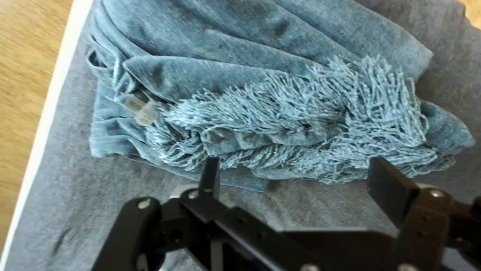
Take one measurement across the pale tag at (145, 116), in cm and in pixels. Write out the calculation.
Actual size ≈ 4.9 cm
Endpoints: (138, 124), (156, 106)
Apparent size = √((156 - 138)² + (124 - 106)²) = 25 px
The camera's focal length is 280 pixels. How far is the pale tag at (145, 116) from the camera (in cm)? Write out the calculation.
Depth = focal length · actual size / apparent size = 280 · 4.9 / 25 = 54.9 cm
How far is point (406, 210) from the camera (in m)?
0.125
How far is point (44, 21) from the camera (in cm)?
90.5
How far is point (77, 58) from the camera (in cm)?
52.6
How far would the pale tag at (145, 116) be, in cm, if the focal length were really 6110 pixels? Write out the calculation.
Depth = focal length · actual size / apparent size = 6110 · 4.9 / 25 = 1197.6 cm
